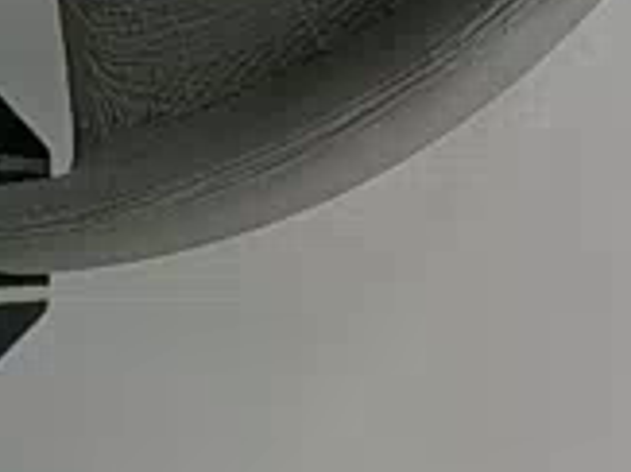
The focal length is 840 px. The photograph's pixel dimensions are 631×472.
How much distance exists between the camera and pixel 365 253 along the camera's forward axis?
0.769ft

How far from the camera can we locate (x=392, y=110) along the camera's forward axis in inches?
4.59

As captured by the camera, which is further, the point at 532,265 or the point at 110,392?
the point at 110,392

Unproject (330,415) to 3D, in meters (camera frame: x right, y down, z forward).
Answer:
(0.005, 0.051, 0.239)

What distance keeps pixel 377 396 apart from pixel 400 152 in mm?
128

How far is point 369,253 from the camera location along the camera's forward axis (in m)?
0.234

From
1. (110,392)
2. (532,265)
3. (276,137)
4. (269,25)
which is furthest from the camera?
(110,392)

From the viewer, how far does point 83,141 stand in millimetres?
147

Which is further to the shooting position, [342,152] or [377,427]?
[377,427]

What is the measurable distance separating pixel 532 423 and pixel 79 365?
13.2 cm

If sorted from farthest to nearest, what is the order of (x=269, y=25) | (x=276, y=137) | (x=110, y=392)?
(x=110, y=392), (x=269, y=25), (x=276, y=137)

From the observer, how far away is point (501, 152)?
0.740ft

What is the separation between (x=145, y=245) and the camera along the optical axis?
4.97 inches

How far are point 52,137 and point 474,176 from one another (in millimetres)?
123

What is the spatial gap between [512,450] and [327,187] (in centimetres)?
13.7

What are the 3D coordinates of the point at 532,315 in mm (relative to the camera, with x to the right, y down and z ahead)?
(60, 22, 227)

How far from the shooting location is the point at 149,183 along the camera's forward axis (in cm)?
12.1

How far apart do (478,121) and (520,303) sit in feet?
0.169

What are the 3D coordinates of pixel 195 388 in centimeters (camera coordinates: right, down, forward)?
(-3.4, 4.4, 24.6)

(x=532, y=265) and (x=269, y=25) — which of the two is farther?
(x=532, y=265)

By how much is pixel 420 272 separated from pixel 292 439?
0.061 meters

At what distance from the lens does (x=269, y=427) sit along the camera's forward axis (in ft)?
0.797

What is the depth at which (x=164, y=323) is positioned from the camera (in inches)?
9.72
